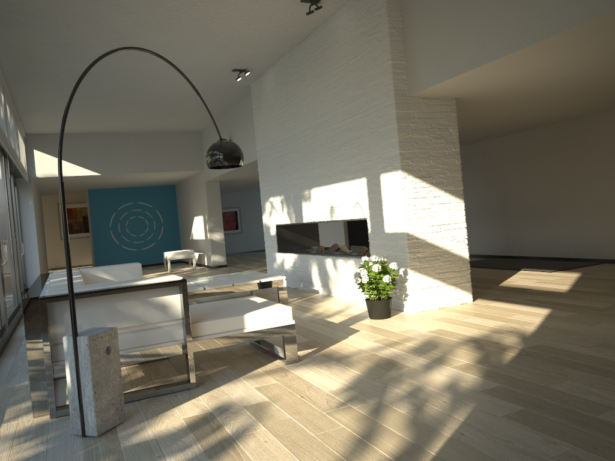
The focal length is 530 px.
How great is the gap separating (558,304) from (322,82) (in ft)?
10.9

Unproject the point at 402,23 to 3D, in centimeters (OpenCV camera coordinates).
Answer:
(86, -181, 481)

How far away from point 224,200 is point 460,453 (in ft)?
49.5

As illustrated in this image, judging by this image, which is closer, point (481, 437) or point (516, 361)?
point (481, 437)

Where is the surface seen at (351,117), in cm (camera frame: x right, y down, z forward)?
(45, -108, 545)

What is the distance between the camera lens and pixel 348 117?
5.52m

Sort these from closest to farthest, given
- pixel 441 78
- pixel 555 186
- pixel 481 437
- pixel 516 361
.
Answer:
1. pixel 481 437
2. pixel 516 361
3. pixel 441 78
4. pixel 555 186

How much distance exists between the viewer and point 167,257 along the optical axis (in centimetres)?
1200

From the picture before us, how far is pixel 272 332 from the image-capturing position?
340cm

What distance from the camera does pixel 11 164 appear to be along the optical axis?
846cm

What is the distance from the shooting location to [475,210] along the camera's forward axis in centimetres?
909

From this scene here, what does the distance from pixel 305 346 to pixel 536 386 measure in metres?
1.70

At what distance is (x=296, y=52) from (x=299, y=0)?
1.35m

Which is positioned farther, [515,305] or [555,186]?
[555,186]

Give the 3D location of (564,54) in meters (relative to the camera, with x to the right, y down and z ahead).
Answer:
(1.87, -1.23, 3.88)

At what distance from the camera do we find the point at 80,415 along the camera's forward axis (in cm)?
249

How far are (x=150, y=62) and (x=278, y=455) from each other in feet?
18.7

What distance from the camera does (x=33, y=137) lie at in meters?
10.4

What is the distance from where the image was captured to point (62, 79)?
7052 mm

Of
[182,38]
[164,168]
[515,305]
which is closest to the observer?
[515,305]

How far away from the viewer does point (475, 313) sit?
4.55m

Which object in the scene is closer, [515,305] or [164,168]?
[515,305]

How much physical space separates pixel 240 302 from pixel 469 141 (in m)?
6.19
